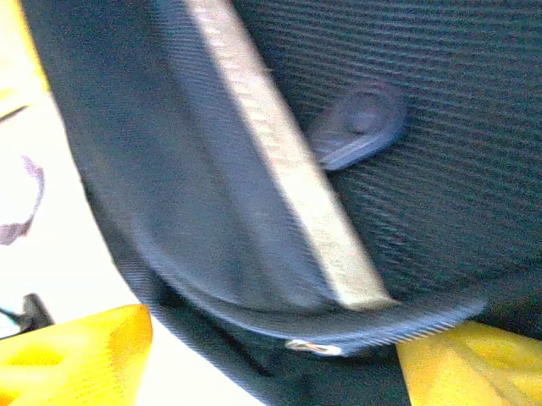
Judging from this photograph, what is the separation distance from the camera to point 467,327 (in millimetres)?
74

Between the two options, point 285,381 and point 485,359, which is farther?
point 285,381

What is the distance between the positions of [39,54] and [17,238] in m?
0.508

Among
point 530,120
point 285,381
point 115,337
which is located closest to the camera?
point 530,120

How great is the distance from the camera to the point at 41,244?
0.423 metres

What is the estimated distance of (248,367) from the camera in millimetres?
102

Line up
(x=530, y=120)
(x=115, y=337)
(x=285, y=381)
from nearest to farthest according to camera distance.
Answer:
(x=530, y=120) < (x=115, y=337) < (x=285, y=381)

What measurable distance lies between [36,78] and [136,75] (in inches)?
1.64

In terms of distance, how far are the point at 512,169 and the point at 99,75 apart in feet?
0.323

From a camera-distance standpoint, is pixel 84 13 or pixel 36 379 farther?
pixel 84 13

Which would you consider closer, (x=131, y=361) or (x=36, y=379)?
(x=36, y=379)

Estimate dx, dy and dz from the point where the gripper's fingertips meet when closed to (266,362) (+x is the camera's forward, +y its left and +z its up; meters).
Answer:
(0.008, 0.002, -0.015)

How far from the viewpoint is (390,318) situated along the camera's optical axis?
71 mm

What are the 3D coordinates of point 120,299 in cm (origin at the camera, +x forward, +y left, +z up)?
(30.2, 13.5, -8.9)

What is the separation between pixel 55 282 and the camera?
1.296ft

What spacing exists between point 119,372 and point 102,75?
76 millimetres

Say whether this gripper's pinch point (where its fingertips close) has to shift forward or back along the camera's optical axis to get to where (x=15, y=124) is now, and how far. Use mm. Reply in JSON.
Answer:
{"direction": "forward", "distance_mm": 398}

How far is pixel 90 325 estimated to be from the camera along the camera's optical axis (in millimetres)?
77

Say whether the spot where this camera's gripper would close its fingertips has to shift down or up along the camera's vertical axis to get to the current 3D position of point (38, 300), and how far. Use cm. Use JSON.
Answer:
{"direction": "down", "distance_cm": 9.6}

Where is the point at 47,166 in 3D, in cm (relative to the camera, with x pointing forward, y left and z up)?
(41.4, 27.8, 4.5)

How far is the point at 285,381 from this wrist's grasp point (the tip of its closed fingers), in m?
0.022

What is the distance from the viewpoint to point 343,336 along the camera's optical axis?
0.221 feet

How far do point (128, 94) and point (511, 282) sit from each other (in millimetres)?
97

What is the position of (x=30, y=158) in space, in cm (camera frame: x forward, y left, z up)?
(45.4, 32.8, 6.0)

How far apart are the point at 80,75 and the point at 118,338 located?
70mm

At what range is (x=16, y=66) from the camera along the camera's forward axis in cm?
10.2

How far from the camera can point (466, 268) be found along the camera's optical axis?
5.9cm
